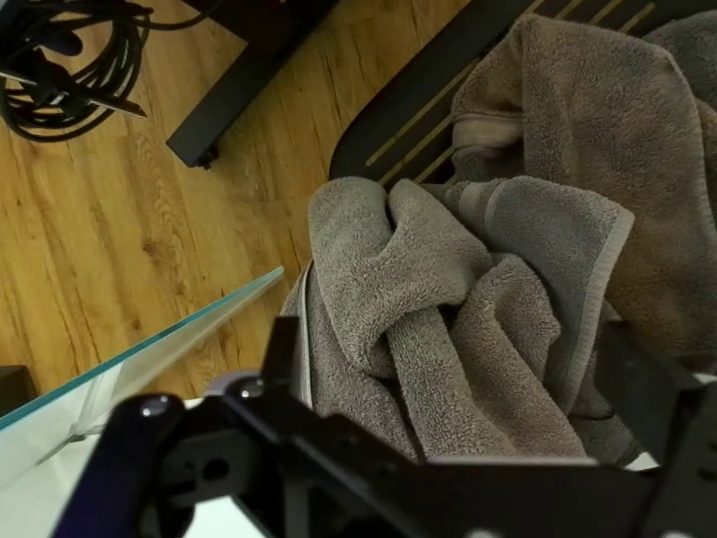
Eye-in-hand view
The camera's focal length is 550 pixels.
Q1. How far does the spot at pixel x=266, y=187 lie from the point of view of this shot?
A1. Roughly 46.2 in

Q2. Range to the spot at pixel x=178, y=509?
A2. Roughly 4.3 in

Q3. Relative to the spot at pixel x=633, y=495, how far back does the spot at pixel x=116, y=100 sit?
A3. Roughly 18.6 in

